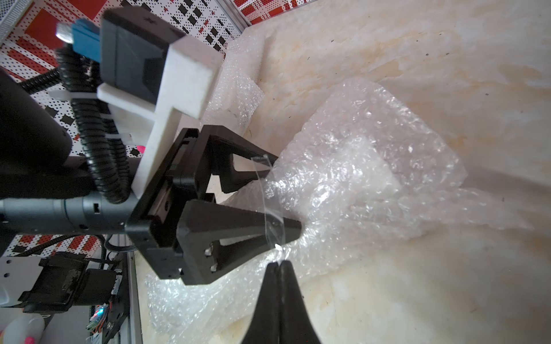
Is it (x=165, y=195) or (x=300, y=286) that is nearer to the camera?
(x=165, y=195)

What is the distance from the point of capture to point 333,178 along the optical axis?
0.440 feet

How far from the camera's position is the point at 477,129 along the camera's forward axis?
0.163 m

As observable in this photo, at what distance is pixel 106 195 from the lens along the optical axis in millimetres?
115

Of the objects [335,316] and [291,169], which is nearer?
[291,169]

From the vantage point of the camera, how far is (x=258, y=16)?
65.9 cm

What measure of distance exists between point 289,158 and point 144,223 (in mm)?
103

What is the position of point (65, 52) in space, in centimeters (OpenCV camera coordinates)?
(-9.8, -5.0, 8.9)

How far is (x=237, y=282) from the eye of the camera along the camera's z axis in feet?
0.519

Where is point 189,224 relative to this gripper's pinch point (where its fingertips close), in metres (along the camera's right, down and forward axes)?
(-0.048, -0.023, 0.009)

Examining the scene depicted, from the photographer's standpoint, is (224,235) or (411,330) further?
(411,330)

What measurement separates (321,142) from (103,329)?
20.97 inches

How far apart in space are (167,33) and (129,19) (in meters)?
0.014

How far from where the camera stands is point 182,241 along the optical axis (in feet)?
0.344

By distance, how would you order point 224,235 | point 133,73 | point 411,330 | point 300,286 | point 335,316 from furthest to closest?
point 300,286
point 335,316
point 411,330
point 224,235
point 133,73

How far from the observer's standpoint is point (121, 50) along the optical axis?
0.083 meters

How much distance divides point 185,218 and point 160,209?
2.1 cm

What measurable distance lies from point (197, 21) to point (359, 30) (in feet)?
1.930

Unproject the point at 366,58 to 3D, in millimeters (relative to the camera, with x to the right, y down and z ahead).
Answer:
(127, -149, 277)

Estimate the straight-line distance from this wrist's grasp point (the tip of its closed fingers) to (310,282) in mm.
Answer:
118

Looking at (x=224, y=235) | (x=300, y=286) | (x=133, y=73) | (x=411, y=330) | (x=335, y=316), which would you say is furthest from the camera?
(x=300, y=286)

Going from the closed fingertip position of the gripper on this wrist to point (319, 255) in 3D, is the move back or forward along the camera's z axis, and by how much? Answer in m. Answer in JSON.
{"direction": "forward", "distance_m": 0.050}

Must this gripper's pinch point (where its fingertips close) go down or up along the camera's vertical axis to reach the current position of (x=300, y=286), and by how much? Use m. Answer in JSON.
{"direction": "down", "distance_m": 0.062}

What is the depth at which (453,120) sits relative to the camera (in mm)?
177

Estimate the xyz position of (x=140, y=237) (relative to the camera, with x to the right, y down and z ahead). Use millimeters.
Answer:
(-75, 35, 105)

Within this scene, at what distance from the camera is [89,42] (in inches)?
3.41

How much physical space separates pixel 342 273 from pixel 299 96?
0.262m
